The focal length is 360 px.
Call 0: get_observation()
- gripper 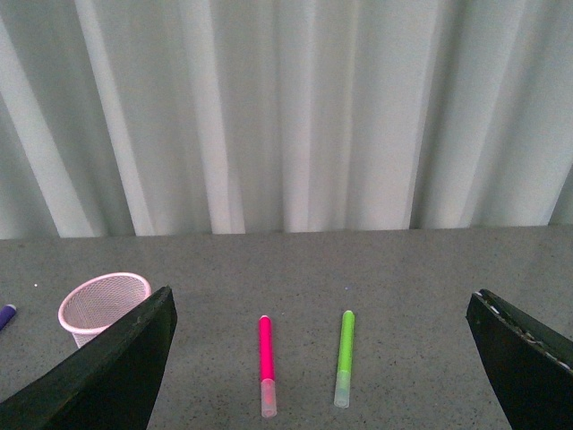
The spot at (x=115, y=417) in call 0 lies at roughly 7.2 cm from the camera.
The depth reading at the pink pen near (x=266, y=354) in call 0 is 42.1 cm.
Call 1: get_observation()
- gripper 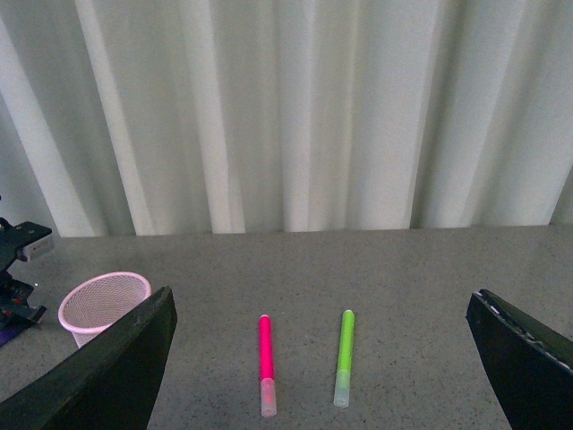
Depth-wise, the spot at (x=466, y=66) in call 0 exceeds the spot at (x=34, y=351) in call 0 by 11.3 cm.
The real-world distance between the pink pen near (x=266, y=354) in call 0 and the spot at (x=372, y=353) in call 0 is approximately 12.8 cm.
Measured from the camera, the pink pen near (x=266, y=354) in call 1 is 42.1 cm away.
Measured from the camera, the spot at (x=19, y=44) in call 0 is 49.9 cm away.
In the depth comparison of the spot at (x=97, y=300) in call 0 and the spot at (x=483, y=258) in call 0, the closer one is the spot at (x=97, y=300) in call 0.
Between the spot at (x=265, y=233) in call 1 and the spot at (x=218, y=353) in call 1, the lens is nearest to the spot at (x=218, y=353) in call 1.
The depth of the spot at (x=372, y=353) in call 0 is 43.2 cm.
